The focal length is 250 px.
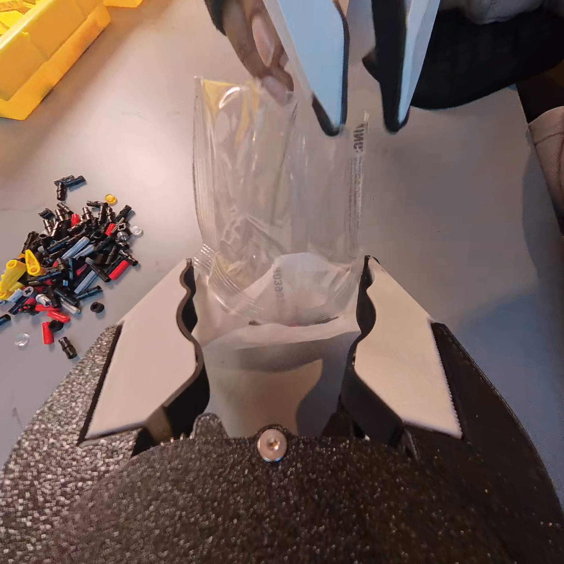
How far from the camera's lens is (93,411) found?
6.1cm

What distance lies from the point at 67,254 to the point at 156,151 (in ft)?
0.39

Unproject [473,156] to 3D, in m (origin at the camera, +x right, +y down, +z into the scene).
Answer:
(0.153, -0.100, 0.206)

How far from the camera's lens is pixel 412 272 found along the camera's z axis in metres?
0.17

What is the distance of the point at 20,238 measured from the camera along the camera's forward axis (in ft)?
0.69

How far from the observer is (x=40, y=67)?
0.26 metres

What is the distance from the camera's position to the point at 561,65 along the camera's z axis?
31.0 centimetres

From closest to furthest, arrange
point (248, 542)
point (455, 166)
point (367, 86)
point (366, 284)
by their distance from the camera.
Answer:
1. point (248, 542)
2. point (366, 284)
3. point (455, 166)
4. point (367, 86)

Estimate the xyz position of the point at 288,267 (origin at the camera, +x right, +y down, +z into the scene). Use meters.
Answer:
(0.004, -0.008, 0.142)

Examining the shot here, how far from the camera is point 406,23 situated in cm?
8.3

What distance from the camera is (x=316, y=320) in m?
0.15

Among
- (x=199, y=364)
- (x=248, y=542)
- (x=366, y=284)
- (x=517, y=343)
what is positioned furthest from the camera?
(x=517, y=343)

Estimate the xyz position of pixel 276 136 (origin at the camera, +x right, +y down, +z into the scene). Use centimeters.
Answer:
(-0.3, -7.4, 13.0)

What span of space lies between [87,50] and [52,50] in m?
0.07

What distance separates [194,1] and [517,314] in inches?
19.46

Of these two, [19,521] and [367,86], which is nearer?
[19,521]

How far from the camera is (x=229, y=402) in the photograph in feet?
0.50

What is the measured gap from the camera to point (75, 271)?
18.4 cm

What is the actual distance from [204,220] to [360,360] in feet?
0.34

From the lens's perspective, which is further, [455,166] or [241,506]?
[455,166]

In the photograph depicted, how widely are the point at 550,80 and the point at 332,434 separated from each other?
42.4 centimetres

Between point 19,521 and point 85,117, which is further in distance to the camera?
point 85,117

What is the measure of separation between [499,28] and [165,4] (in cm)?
38.5
